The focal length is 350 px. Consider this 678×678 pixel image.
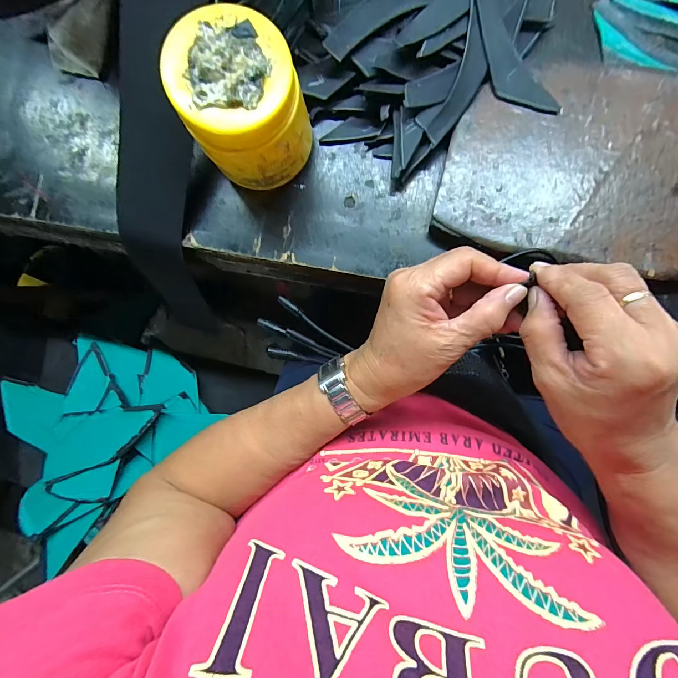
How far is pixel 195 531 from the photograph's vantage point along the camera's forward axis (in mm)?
232

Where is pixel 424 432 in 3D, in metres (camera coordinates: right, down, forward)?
(0.068, 0.074, 0.275)

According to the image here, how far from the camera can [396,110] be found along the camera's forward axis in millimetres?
322

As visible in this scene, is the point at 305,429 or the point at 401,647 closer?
the point at 401,647

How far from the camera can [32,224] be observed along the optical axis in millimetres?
383

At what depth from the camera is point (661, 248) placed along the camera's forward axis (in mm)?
287

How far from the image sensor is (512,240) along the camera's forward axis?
0.991 ft

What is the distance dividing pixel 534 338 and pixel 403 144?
0.702ft

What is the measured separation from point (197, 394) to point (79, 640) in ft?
1.434

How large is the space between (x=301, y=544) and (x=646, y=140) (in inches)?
15.98

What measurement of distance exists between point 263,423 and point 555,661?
214mm

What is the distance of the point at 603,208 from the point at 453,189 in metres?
0.127

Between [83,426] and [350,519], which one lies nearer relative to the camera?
[350,519]

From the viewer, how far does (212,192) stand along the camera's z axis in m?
0.359

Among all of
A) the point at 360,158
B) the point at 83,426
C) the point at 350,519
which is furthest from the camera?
the point at 83,426

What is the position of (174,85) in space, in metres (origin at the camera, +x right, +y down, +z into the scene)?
(-0.113, -0.176, 0.252)

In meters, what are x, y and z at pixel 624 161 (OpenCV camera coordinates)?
(0.243, -0.151, 0.296)

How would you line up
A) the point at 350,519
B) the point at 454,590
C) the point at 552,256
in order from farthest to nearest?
the point at 552,256, the point at 350,519, the point at 454,590

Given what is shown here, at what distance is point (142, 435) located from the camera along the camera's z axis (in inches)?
19.85

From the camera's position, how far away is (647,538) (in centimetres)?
21.3

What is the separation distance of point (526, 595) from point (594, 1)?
1.590 feet

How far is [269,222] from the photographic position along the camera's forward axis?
1.135 ft

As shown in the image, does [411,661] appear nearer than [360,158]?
Yes
